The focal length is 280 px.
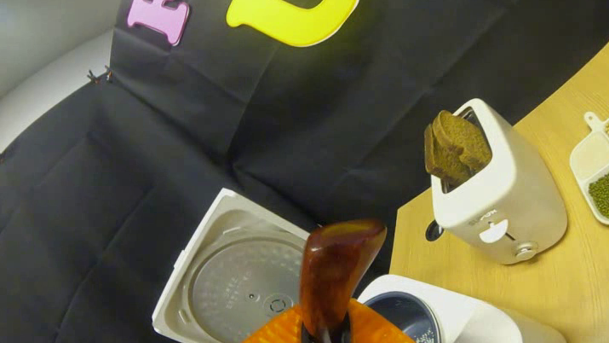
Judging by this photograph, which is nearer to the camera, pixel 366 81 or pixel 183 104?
pixel 366 81

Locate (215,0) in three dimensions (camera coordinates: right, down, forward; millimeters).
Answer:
(-246, -523, 572)

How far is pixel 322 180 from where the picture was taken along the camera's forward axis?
0.82m

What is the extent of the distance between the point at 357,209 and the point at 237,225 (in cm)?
58.1

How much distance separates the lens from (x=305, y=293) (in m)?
0.09

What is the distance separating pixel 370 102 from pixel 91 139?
40.09 inches

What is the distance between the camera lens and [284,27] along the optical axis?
22.74 inches

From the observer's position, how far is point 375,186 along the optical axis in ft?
2.54

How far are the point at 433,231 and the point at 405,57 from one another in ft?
1.50

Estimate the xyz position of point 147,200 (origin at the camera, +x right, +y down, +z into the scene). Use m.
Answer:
(-0.552, 0.106, 0.846)

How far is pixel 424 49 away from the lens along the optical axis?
50.0 cm

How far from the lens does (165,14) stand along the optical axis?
2.024 feet

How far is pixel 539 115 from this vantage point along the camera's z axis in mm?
402

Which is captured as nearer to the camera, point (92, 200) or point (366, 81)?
point (366, 81)

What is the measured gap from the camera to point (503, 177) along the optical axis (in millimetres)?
244

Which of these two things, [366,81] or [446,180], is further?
[366,81]

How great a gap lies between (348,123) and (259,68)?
0.936ft

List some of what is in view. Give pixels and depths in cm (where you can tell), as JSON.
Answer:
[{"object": "white toaster", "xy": [499, 193], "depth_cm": 24.1}, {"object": "wooden table", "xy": [594, 281]}, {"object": "dark inner pot", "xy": [405, 319]}, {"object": "wooden spoon", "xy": [334, 281], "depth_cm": 8.8}]
